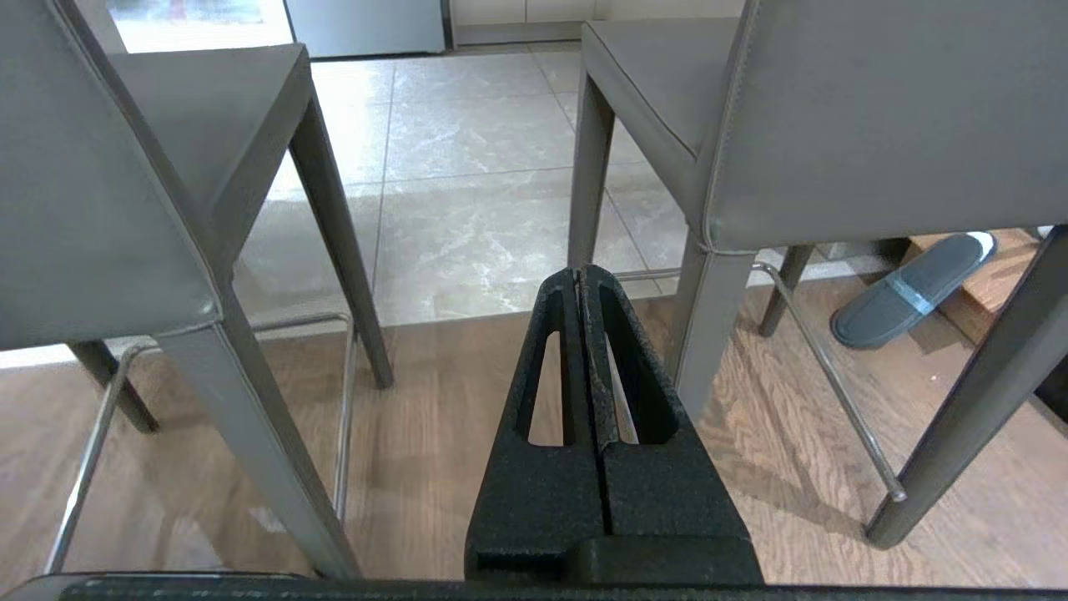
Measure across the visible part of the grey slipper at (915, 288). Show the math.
Real size ≈ 9.5 cm
Edges: (901, 267), (931, 312)
Size in pixels = √((931 − 901)² + (312 − 267)²) = 54 px
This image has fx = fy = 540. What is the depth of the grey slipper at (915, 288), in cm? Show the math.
Depth = focal length × real size ÷ size in pixels = 540 × 9.5 ÷ 54 = 95.0 cm
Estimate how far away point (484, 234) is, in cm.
127.5
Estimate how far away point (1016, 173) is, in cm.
35.1
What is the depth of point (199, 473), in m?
0.805
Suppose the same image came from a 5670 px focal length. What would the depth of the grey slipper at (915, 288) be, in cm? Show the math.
Depth = focal length × real size ÷ size in pixels = 5670 × 9.5 ÷ 54 = 997.5 cm
